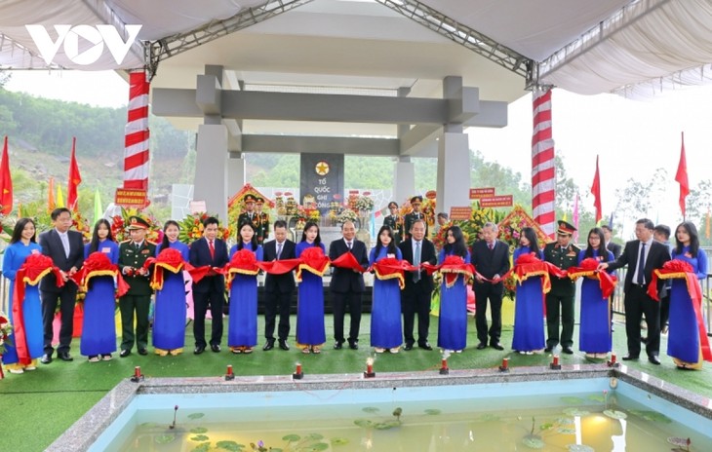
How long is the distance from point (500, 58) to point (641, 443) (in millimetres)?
7237

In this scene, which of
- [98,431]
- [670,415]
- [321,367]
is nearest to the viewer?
[98,431]

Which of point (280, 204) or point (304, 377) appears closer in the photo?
point (304, 377)

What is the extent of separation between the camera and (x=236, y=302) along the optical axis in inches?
186

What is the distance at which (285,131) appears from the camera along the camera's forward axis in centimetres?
1770

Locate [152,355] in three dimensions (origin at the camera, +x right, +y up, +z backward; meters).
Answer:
(-1.93, -1.23, -4.74)

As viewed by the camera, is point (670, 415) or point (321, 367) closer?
point (670, 415)

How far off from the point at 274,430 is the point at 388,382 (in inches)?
36.1

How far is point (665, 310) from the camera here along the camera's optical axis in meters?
5.22

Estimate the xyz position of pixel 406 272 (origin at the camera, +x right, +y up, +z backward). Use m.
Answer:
(0.51, -0.47, -5.08)

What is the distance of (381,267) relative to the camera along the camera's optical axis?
4.79 metres

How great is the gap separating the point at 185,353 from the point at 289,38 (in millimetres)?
5628

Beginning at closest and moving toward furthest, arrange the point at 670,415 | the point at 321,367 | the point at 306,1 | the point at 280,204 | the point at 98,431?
the point at 98,431 → the point at 670,415 → the point at 321,367 → the point at 306,1 → the point at 280,204

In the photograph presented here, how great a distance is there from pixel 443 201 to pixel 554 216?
7.07ft

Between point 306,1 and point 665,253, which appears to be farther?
point 306,1

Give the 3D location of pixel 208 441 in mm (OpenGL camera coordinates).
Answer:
(-879, -1284, -2967)

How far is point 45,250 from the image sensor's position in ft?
14.8

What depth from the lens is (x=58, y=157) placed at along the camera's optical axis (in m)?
29.4

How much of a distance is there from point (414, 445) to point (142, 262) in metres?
3.02

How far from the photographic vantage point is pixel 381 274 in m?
4.80

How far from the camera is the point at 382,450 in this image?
2947 millimetres

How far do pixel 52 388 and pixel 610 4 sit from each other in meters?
7.13

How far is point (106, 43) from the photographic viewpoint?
6.64m
